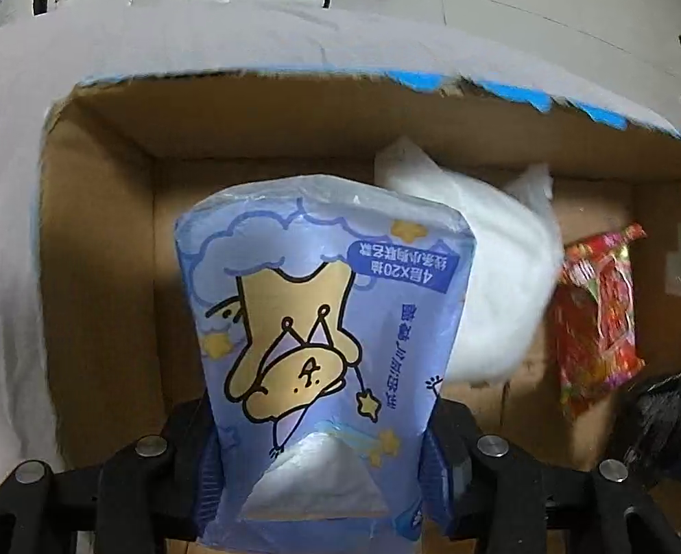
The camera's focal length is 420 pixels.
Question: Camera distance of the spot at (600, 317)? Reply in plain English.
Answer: The depth is 213 millimetres.

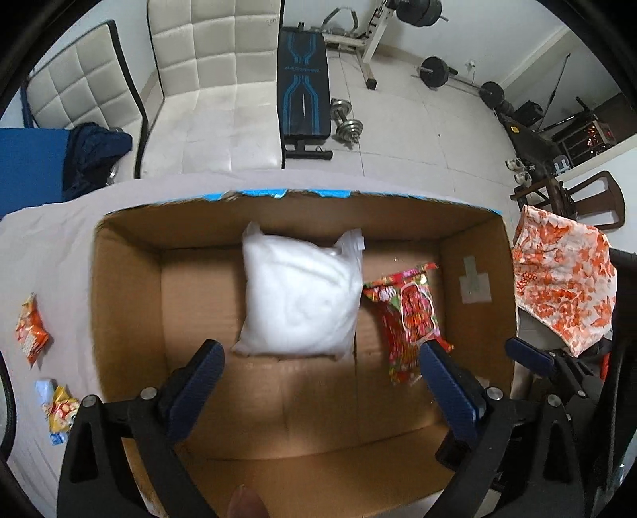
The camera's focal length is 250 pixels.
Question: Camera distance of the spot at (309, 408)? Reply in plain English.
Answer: The depth is 227 millimetres.

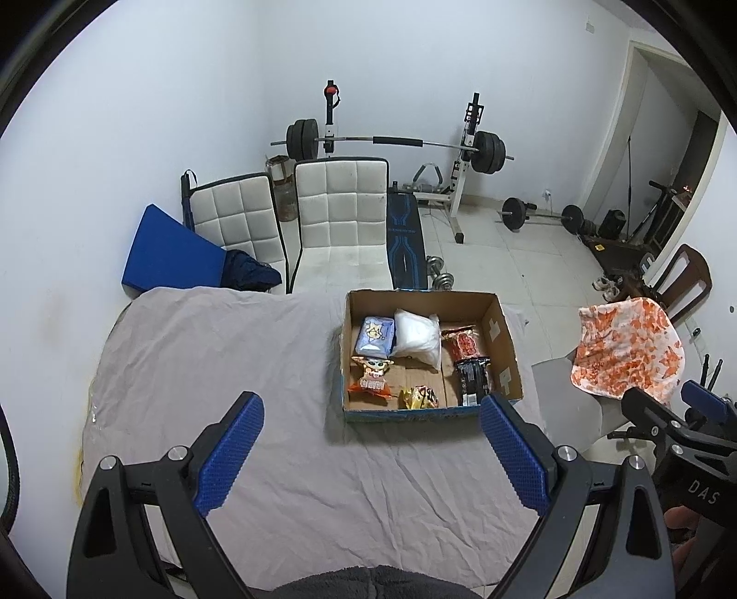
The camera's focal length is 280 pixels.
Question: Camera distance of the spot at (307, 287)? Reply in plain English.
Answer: The depth is 1134 millimetres.

